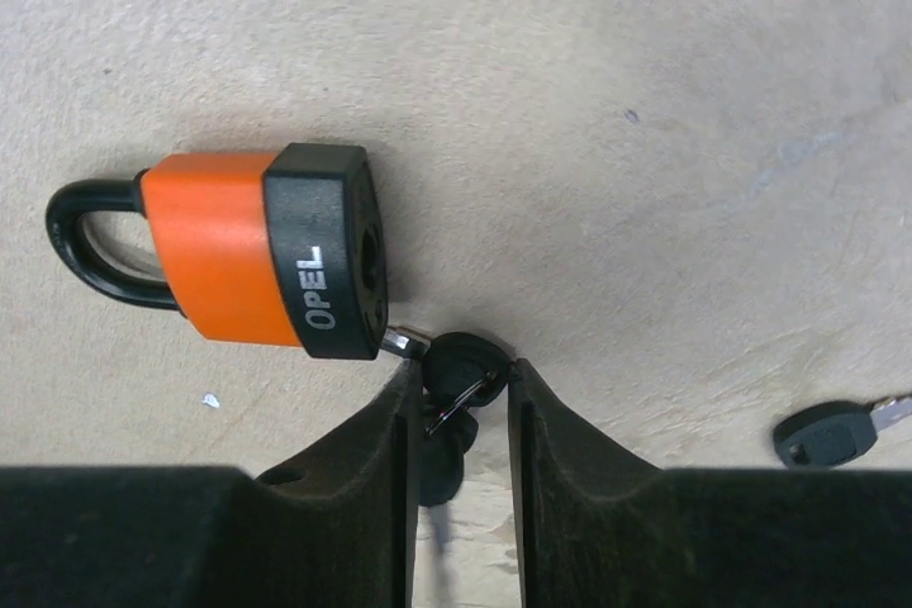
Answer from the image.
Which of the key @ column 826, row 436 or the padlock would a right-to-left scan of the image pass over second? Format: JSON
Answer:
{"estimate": "the padlock"}
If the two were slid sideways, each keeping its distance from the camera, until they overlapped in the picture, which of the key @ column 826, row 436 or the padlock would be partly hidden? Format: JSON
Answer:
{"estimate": "the key"}
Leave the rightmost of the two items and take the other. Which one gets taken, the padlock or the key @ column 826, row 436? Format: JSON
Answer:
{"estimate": "the padlock"}
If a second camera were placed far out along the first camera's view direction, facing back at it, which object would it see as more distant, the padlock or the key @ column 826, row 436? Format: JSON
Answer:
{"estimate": "the padlock"}
